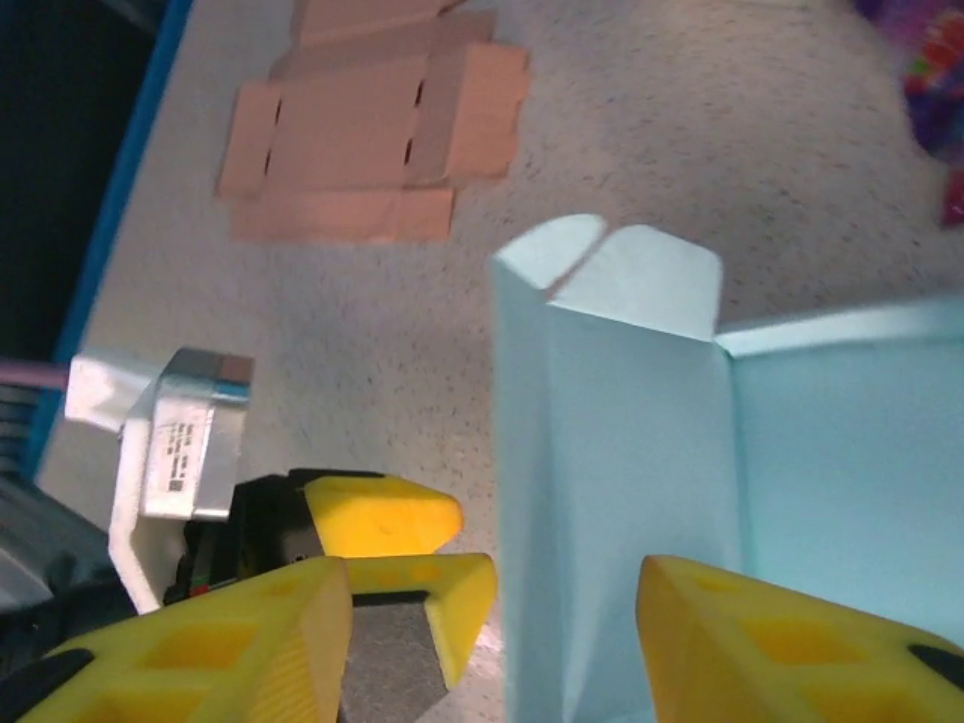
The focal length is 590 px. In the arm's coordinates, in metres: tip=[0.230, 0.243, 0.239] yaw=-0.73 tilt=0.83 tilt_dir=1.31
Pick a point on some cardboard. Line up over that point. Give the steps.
Cardboard: at (785, 452)
Going straight down, the gripper lands at: (698, 542)
Offset right in the picture ≈ 0.044 m
Offset up in the picture ≈ 0.042 m
Picture right, in the arm's axes = (cos(yaw), sin(yaw)) = (cos(-0.73), sin(-0.73)) = (0.745, -0.667)
Picture up, in the arm's axes = (-sin(yaw), cos(yaw)) = (0.667, 0.745)
Move = offset right · picture right + offset up · picture up = 0.044 · (0.745, -0.667) + 0.042 · (0.667, 0.745) = (0.061, 0.002) m
Goal = tip + move = (0.230, 0.243) + (0.061, 0.002) = (0.291, 0.245) m
Distance to move = √(0.061² + 0.002²) = 0.061 m
Lined up before moving (within 0.02 m)? 0.061 ≥ 0.02, so no
